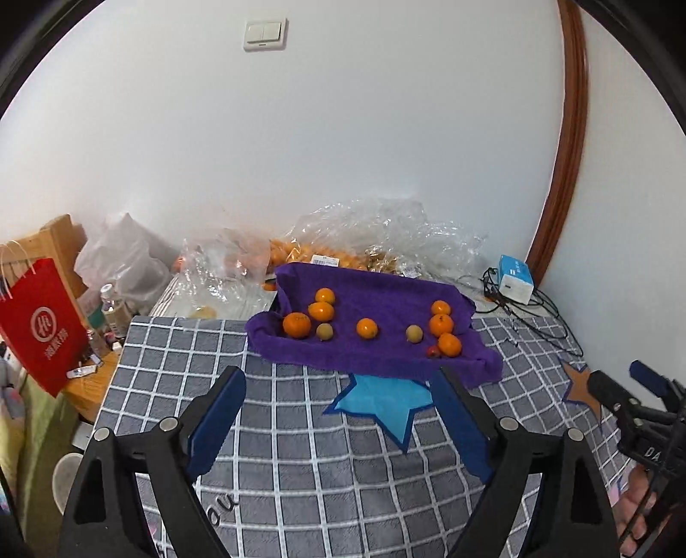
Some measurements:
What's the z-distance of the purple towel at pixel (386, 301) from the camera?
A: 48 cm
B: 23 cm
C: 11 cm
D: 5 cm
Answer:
A
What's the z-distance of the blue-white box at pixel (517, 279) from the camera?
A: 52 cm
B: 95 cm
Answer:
A
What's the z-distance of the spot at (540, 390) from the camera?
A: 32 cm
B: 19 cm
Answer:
A
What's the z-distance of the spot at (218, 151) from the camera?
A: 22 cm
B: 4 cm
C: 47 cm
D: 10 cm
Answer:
C
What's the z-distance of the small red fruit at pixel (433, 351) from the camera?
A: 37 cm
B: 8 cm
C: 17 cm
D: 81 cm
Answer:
A
